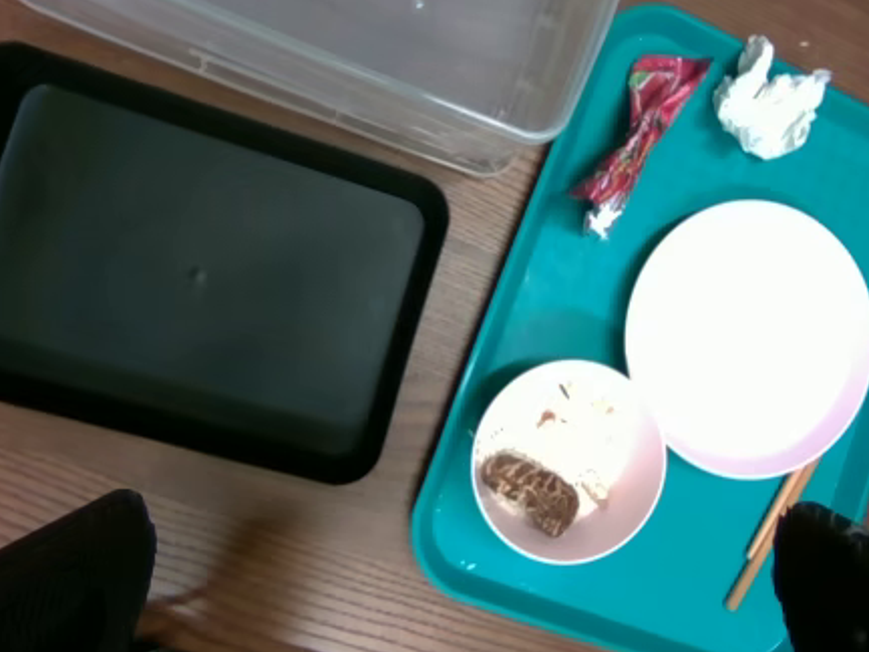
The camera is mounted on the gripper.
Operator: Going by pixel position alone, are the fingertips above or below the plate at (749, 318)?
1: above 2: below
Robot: 2
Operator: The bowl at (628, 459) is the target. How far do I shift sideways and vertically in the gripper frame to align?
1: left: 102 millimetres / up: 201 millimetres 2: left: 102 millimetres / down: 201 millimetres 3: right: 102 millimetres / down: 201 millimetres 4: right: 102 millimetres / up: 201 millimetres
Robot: 3
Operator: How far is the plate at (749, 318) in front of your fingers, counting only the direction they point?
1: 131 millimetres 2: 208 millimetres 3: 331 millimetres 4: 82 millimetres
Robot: 3
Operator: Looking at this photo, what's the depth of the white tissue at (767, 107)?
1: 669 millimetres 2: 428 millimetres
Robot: 2
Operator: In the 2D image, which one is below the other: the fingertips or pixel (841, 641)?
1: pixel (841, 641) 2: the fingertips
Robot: 1
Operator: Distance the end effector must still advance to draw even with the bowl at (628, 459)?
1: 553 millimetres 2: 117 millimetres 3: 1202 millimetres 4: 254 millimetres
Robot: 4
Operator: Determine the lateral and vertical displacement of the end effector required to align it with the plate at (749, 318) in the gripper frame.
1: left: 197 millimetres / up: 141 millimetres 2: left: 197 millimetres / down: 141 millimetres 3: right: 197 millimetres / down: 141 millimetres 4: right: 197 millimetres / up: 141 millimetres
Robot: 3
